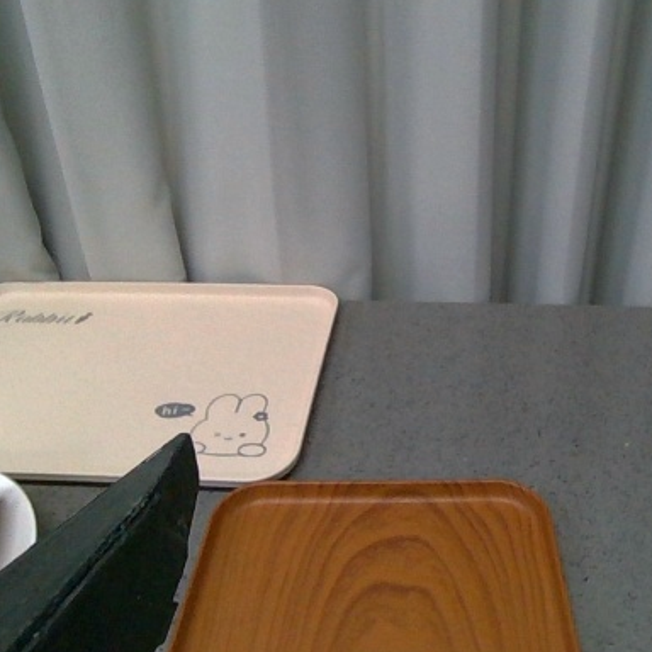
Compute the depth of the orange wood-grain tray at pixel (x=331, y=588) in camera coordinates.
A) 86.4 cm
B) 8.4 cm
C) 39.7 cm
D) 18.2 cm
C

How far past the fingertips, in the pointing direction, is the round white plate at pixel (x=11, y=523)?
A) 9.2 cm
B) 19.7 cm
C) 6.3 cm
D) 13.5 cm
B

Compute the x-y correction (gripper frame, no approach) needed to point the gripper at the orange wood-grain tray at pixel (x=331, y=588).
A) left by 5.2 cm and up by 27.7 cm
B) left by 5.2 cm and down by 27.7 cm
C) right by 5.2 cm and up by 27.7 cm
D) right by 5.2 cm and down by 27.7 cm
B

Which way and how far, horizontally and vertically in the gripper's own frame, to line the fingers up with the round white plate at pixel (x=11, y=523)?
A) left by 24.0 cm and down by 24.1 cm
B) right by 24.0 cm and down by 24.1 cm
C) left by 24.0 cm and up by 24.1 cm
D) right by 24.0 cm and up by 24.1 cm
A

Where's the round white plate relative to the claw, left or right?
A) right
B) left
B

